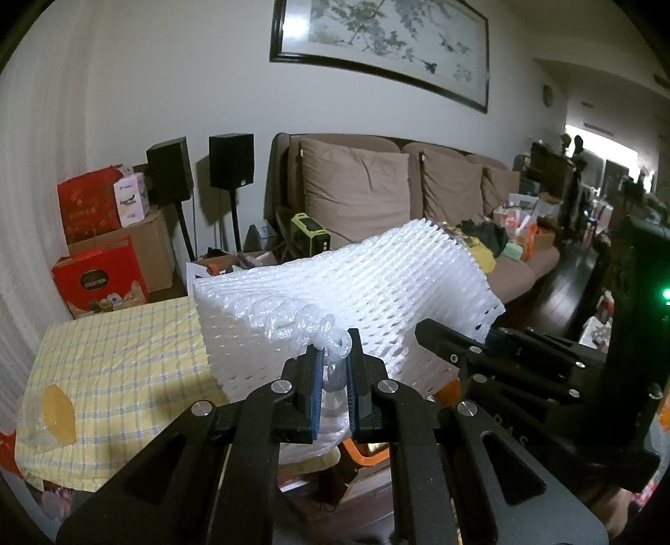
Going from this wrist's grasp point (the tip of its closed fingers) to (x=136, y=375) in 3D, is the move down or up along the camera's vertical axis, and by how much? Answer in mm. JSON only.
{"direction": "down", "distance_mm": 142}

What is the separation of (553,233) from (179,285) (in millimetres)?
2229

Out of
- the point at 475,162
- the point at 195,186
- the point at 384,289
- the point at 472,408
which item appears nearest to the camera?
the point at 472,408

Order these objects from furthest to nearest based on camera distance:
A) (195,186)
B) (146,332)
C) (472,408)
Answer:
(195,186) → (146,332) → (472,408)

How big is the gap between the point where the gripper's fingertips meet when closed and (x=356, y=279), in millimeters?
49

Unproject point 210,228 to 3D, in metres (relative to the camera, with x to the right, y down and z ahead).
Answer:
(-0.604, -0.200, 1.161)

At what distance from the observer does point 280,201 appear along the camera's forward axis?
118.2 cm

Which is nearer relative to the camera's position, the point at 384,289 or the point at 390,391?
the point at 390,391

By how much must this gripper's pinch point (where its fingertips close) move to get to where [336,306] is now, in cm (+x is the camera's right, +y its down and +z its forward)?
(0.2, -1.3, 1.9)

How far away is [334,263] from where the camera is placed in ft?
0.564

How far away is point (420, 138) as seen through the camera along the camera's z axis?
4.584 feet

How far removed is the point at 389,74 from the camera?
1.127 m

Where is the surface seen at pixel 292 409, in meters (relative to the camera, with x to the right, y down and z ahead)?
(-0.013, 0.044, 0.073)

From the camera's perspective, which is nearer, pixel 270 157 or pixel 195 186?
pixel 195 186

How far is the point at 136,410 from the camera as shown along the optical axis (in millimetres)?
258

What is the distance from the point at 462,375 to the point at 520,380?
1.28 inches

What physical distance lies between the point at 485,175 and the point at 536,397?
1782 millimetres

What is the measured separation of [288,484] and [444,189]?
1.445 metres

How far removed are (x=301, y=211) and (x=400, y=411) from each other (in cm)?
105.9

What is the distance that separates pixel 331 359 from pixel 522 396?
0.284 feet

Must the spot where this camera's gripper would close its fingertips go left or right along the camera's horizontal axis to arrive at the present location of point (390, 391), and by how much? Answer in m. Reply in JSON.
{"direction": "right", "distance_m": 0.019}

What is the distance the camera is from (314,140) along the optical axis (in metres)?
1.000

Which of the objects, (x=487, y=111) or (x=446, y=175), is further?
(x=487, y=111)

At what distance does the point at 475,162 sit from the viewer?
1443 mm

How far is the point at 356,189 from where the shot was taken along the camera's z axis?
104.9 centimetres

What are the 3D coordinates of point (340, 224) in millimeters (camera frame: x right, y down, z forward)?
(29, -179, 1010)

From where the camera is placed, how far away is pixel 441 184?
127.8 cm
